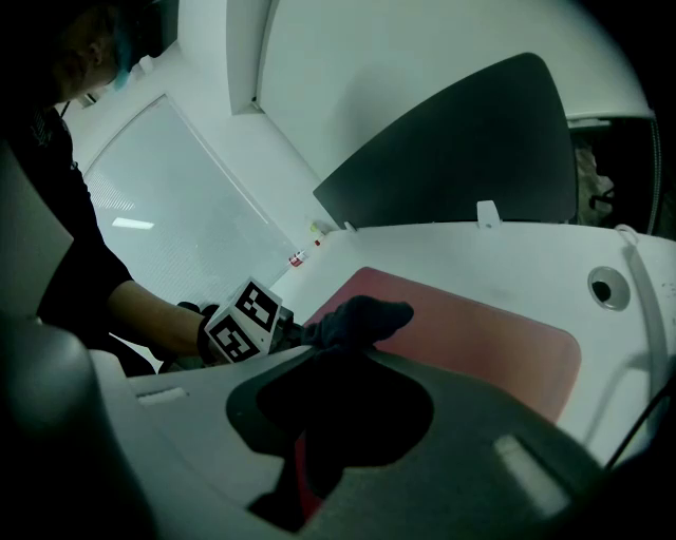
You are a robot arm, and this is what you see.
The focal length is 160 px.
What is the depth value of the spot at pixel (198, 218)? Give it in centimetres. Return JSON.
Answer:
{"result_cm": 73.3}
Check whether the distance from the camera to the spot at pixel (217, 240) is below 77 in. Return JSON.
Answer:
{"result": true}
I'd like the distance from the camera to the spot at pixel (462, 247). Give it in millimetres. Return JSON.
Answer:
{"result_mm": 255}
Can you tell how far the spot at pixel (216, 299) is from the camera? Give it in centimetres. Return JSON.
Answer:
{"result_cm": 82.8}
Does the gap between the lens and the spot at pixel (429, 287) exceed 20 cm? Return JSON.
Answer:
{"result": true}
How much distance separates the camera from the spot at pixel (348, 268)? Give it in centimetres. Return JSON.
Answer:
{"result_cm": 49.5}
